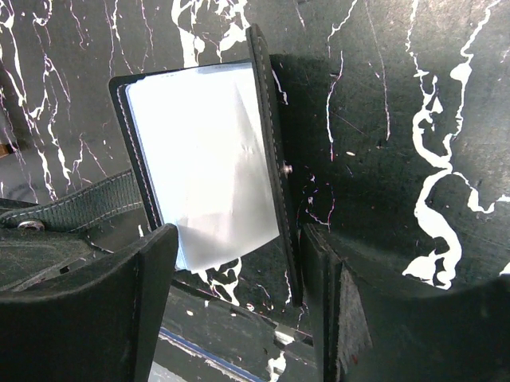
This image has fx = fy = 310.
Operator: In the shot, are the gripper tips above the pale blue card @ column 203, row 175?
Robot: no
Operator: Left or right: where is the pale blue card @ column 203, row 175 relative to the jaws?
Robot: left
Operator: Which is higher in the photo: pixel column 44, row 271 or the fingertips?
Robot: the fingertips
